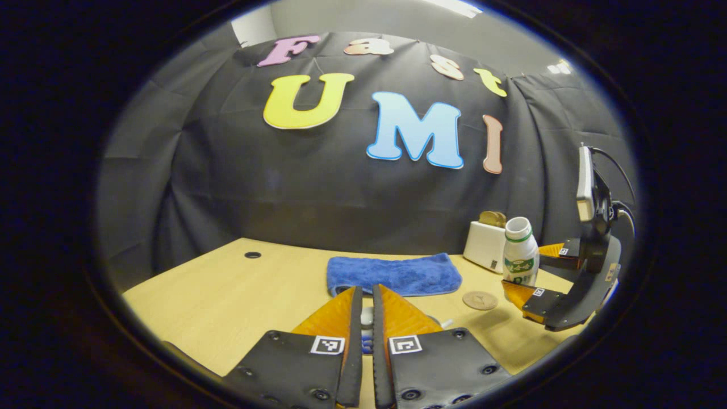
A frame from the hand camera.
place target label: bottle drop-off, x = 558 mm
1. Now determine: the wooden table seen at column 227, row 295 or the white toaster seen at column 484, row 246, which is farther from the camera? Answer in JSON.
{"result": "white toaster"}
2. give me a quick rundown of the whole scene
Fisheye view of a light wood table with a blue towel, a round coaster, a white boxy item and a white and green bottle at a second gripper on the right. Black fabric hangs behind it with colorful letters reading "Fast UMI". The near gripper's orange and black fingers are at the bottom of the frame.
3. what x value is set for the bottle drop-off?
558 mm
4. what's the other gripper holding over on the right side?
a white bottle with a green label
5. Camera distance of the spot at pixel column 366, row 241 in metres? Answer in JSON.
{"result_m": 0.675}
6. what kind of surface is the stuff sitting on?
light wood tabletop
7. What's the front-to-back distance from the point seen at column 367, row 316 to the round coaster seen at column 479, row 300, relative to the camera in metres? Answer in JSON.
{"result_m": 0.213}
